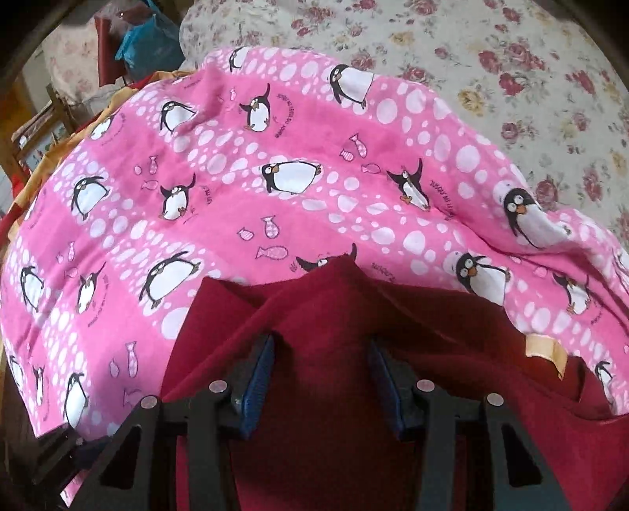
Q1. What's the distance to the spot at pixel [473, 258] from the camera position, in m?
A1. 0.158m or so.

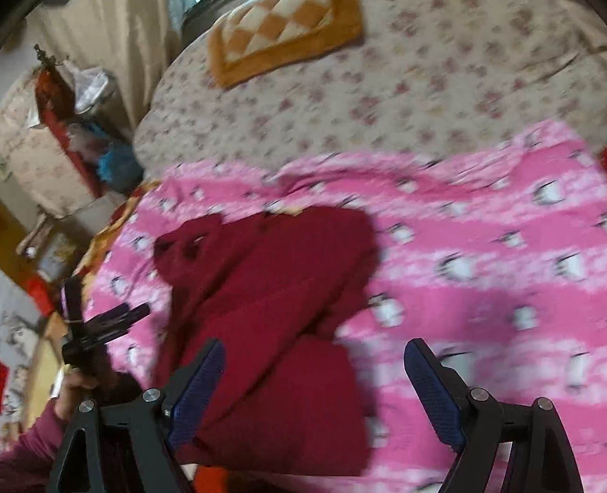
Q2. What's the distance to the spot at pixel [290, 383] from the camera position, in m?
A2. 0.255m or so.

